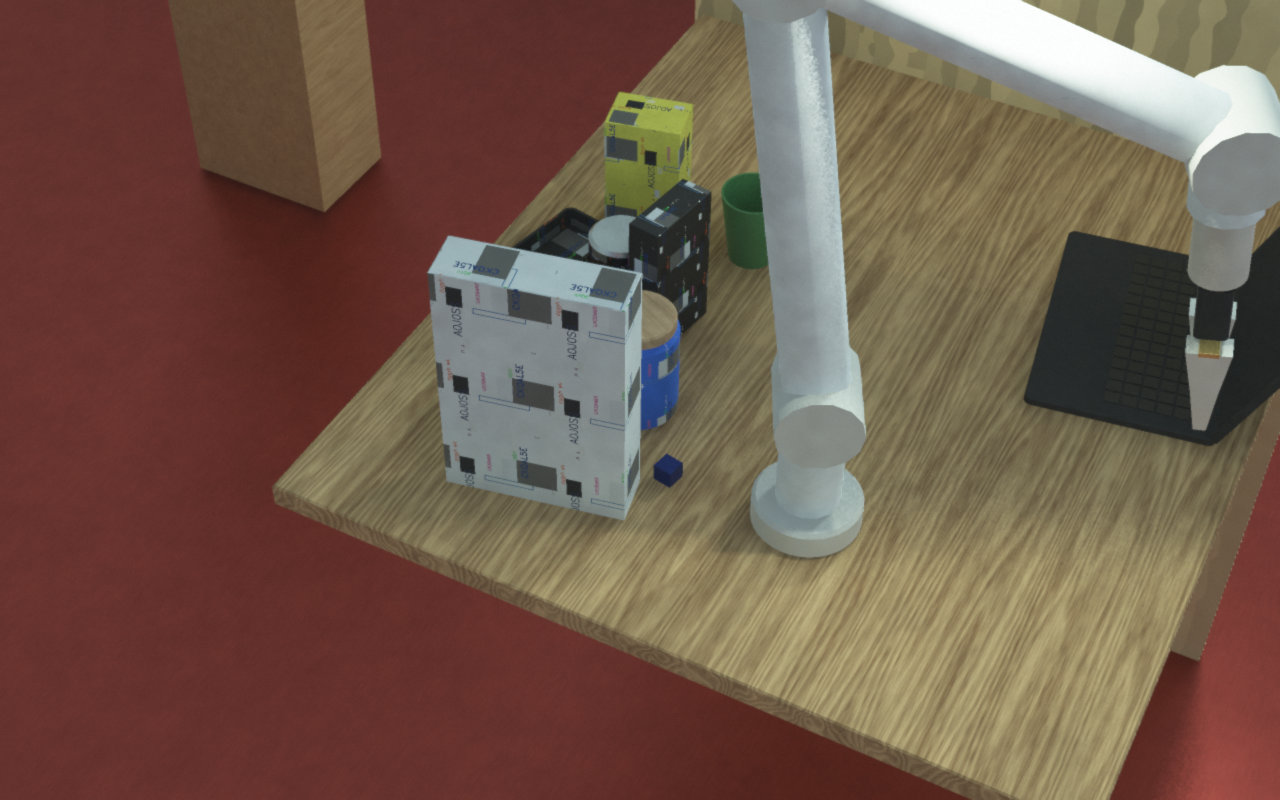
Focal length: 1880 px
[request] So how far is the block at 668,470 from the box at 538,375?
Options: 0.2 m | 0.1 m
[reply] 0.2 m
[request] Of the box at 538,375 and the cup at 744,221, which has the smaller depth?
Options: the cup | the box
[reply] the box
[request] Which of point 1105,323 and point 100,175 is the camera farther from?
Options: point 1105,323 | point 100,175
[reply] point 100,175
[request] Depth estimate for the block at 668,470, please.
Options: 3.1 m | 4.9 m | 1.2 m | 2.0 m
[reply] 2.0 m
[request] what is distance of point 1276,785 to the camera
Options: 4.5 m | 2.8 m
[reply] 2.8 m
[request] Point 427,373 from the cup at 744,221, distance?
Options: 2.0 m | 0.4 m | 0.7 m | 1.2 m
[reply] 0.4 m
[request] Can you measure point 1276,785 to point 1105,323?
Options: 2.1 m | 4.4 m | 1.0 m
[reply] 1.0 m
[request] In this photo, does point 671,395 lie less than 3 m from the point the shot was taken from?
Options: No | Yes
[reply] Yes
